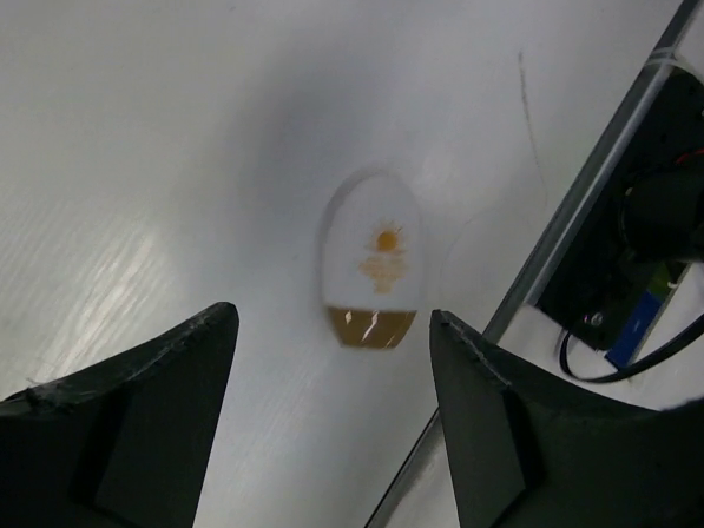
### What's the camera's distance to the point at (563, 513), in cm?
approximately 6.2 cm

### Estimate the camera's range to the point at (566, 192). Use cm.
approximately 31.9 cm

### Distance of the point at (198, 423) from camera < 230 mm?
yes

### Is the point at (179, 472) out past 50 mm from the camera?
yes

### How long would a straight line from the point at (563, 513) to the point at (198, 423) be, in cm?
approximately 8.7 cm

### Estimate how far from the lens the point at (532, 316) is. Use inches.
approximately 12.5 in

